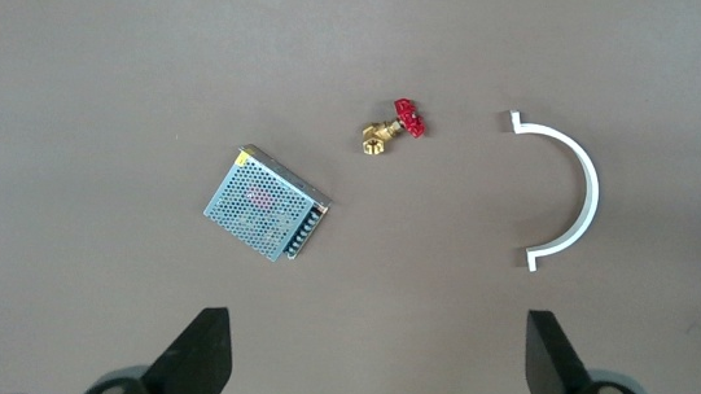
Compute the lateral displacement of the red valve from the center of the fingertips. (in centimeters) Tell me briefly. For the red valve: 0.7 centimeters to the right.
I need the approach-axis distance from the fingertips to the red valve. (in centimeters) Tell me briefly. Approx. 42.6 centimeters.
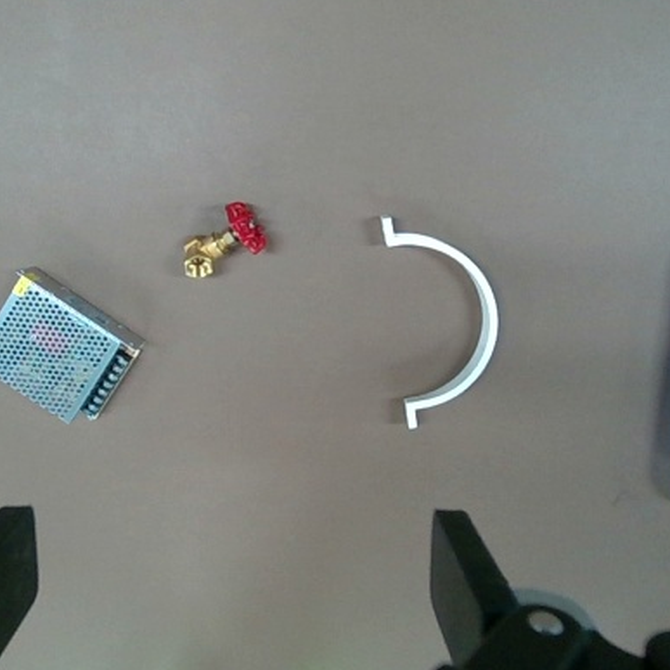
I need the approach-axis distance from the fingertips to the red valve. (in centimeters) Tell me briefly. Approx. 42.8 centimeters.
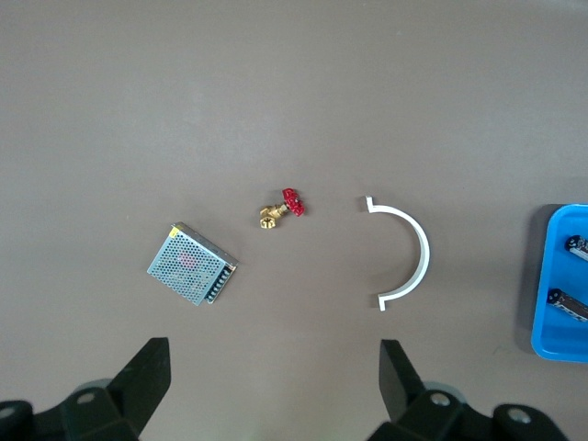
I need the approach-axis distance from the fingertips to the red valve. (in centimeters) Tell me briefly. Approx. 41.7 centimeters.
